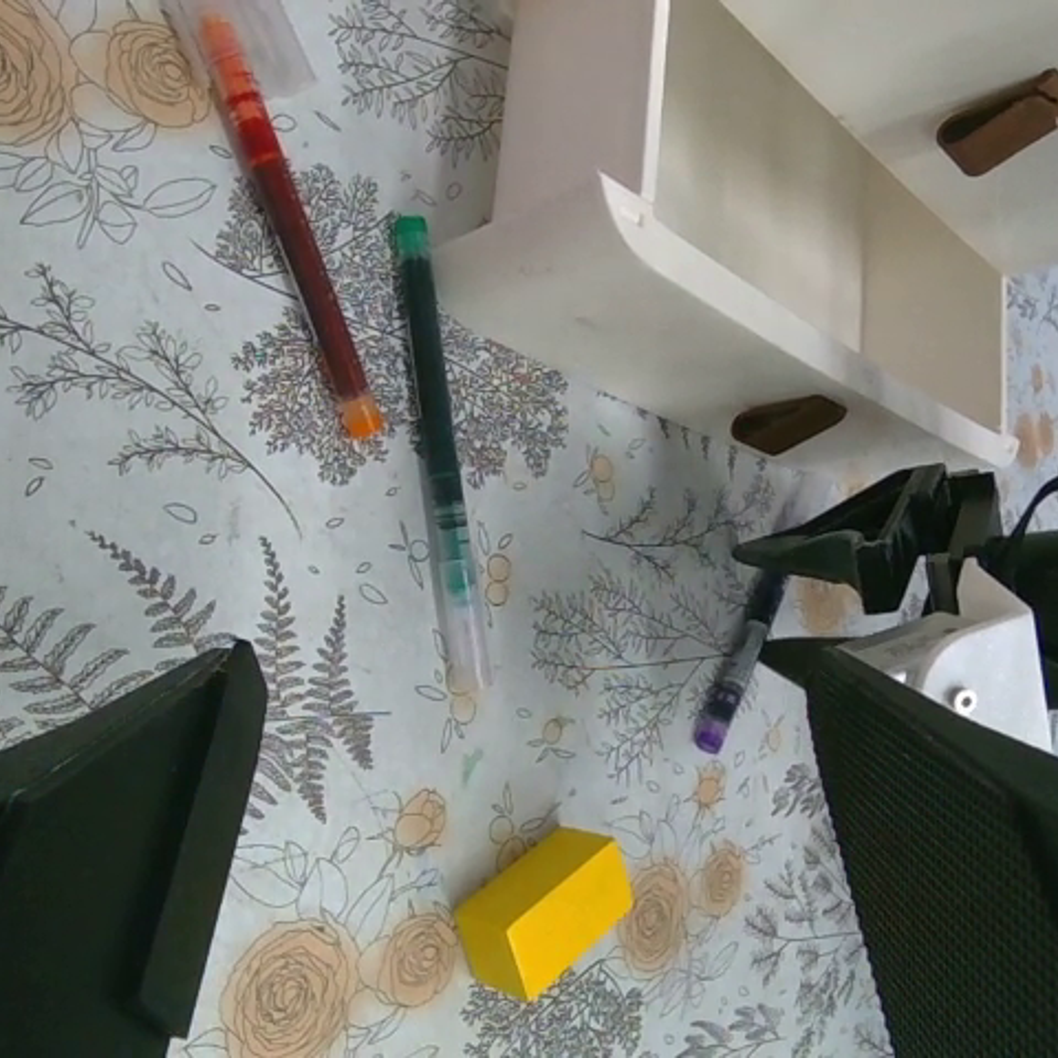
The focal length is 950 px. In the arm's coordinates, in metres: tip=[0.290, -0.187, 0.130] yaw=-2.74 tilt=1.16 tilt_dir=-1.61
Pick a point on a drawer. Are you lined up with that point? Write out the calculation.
Drawer: pixel (898, 60)
Going straight down, the gripper lands at: (197, 650)
Offset right in the picture ≈ 0.159 m
Offset up in the picture ≈ 0.176 m
Picture right, in the arm's axes = (cos(yaw), sin(yaw)) = (cos(-2.74), sin(-2.74)) = (-0.920, -0.391)
Picture up, in the arm's axes = (-sin(yaw), cos(yaw)) = (0.391, -0.920)
Move = offset right · picture right + offset up · picture up = 0.159 · (-0.920, -0.391) + 0.176 · (0.391, -0.920) = (-0.077, -0.224) m
Goal = tip + move = (0.290, -0.187) + (-0.077, -0.224) = (0.213, -0.411) m
Distance to move = √((-0.077)² + (-0.224)²) = 0.237 m
Lined up (within 0.02 m)? 0.237 ≥ 0.02, so no
